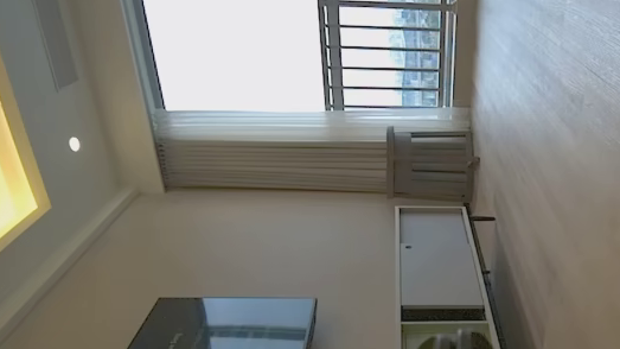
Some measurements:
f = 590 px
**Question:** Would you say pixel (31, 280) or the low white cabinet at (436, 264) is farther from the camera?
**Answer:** pixel (31, 280)

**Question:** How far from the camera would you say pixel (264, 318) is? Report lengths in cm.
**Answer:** 251.9 cm

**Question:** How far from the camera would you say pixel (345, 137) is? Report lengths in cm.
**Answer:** 366.3 cm

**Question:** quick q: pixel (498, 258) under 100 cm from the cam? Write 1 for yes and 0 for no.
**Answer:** 0

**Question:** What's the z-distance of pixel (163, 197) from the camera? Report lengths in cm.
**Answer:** 400.0 cm

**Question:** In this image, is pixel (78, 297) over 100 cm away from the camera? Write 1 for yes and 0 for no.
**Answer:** 1

